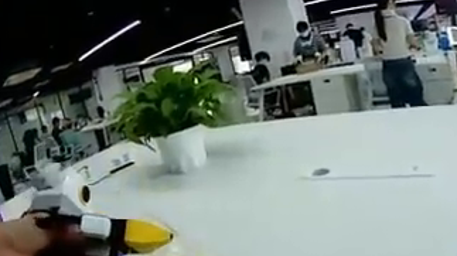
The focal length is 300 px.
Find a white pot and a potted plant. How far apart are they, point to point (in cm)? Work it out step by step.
White pot: at (184, 153), depth ≈ 88.1 cm
Potted plant: at (159, 113), depth ≈ 82.4 cm
Gap in the image plane ≈ 13.1 cm
Depth gap = 88.1 − 82.4 = 5.7 cm
Straight-line distance = √(gap in the image plane² + depth gap²) = √(13.1² + 5.7²) = 14.3 cm
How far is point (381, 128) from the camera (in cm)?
85.8
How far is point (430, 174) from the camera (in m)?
0.511
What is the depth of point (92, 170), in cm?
130.3
